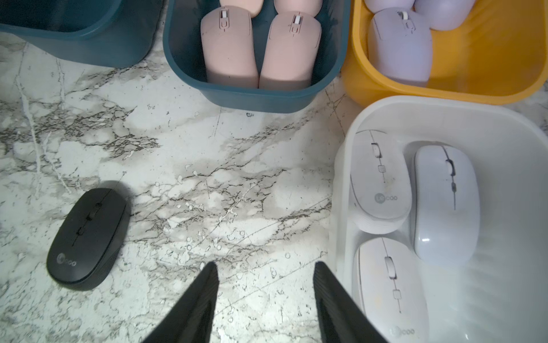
Horizontal move in the image needed to bring the white plastic box at 486,298 to the dark blue storage box at 187,12: left.
To bring the black mouse to the horizontal middle of the image, push it to the right.
Along the image's vertical axis, the black mouse is displaced from the dark blue storage box at 187,12 in this direction: down.
Sliding the dark blue storage box at 187,12 over to the white plastic box at 486,298 would move it in the image in this vertical direction: down.
